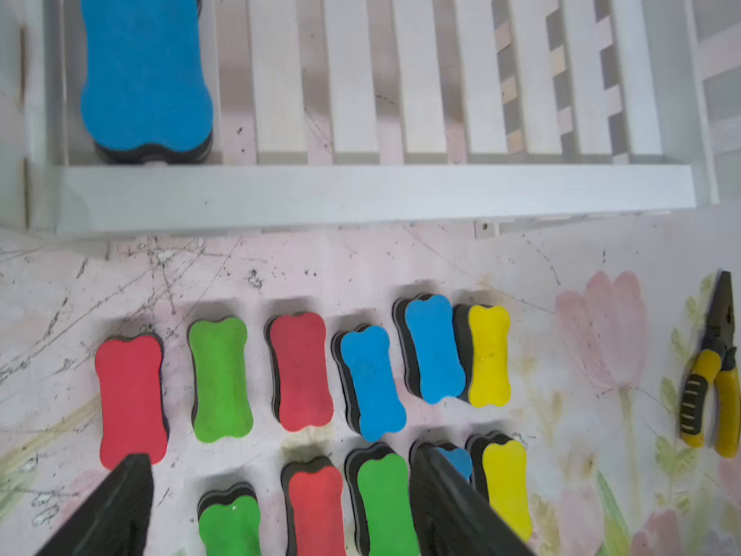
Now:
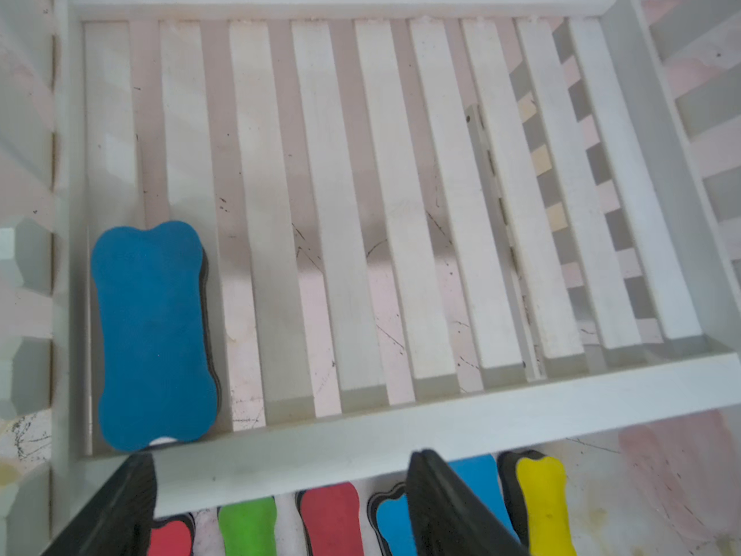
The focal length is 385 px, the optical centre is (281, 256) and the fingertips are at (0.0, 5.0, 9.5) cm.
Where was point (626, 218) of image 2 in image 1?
[616, 52]
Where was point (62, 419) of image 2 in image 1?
[37, 107]
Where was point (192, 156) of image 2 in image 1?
out of view
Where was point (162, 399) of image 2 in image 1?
[153, 104]
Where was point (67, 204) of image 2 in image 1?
out of view
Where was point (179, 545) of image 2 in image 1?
[150, 359]
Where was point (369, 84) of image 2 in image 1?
out of view
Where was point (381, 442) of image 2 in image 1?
[373, 193]
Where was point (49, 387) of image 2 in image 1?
[21, 69]
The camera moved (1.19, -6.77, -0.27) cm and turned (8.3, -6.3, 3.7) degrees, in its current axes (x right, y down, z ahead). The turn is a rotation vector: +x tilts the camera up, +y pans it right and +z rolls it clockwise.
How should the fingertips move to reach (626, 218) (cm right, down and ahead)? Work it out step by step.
In image 1: (616, 52)
Lens distortion: small
Corrected for the turn = (616, 52) rotated by (-8.3, 6.3, -3.7) degrees = (657, 79)
Shift in y = 79 - 218 = -139 px
Pixels from centre = 79 - 256 = -177 px
Depth = (focal length · move down - pixels from centre · move ahead) / shift = (385 · (-6.77) - (-177) · (-0.27)) / (-139) = (-2606.45 - 47.79) / (-139) = -2654.24 / (-139) = 19.1 cm
Right of the camera = (x - centre x) · depth / focal length = (626 - 281) · 19.1 / 385 = 17.1 cm
Down from the camera = (y - centre y) · depth / focal length = (218 - 256) · 19.1 / 385 = -1.9 cm
Offset = (right, down, depth) - fingertips = (17.1, -1.9, 19.1) - (0.0, 5.0, 9.5) = (17.1, -6.9, 9.6) cm
Would closing now pinch that exact spot? no
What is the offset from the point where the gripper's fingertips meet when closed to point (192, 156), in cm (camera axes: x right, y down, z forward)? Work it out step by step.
In image 1: out of view, so can't triangulate
Estimated depth ≈ 16.6 cm
Right of the camera ≈ -3.9 cm
Down from the camera ≈ -4.0 cm
Offset = (right, down, depth) - fingertips = (-3.9, -4.0, 16.6) - (0.0, 5.0, 9.5) = (-3.9, -9.0, 7.1) cm
Would closing now pinch that exact spot? no
